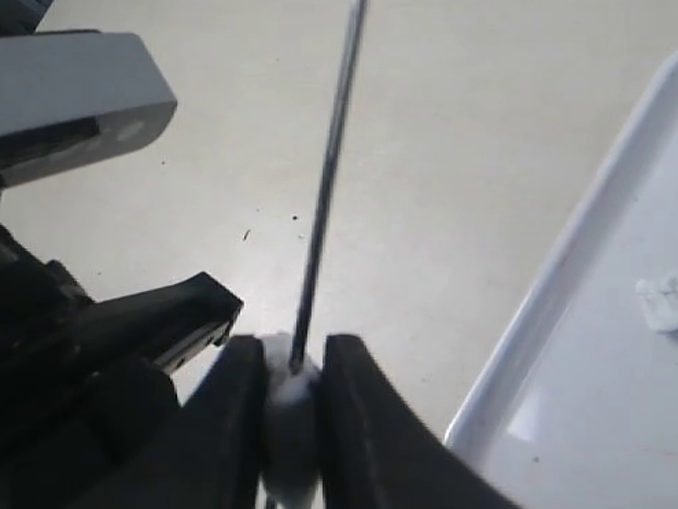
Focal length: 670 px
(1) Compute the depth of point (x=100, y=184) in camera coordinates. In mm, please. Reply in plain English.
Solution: The distance from the camera to point (x=100, y=184) is 620 millimetres.
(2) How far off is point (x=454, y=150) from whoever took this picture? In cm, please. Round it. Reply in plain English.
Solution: Point (x=454, y=150) sits 41 centimetres from the camera.
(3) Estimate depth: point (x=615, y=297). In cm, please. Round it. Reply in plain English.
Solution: Point (x=615, y=297) lies at roughly 32 centimetres from the camera.
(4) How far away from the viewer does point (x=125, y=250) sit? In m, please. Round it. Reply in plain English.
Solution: Seen from the camera, point (x=125, y=250) lies at a depth of 0.55 metres.
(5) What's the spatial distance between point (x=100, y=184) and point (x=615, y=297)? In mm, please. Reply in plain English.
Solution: The 3D distance between point (x=100, y=184) and point (x=615, y=297) comes to 466 millimetres.
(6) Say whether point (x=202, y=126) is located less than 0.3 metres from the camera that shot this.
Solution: no
